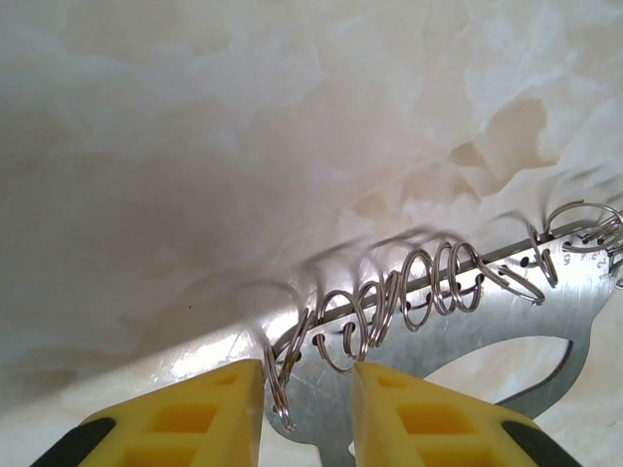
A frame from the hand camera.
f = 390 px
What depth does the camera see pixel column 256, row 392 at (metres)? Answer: The camera is 0.085 metres from pixel column 256, row 392.
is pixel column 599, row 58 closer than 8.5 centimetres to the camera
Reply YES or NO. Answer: NO
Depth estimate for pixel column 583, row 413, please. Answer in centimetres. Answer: Looks like 18.1 centimetres.
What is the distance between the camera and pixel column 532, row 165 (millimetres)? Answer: Roughly 136 millimetres from the viewpoint.
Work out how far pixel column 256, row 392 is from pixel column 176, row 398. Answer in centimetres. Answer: Just about 1.9 centimetres.
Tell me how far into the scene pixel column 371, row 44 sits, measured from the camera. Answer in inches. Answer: Estimated at 4.2 inches.
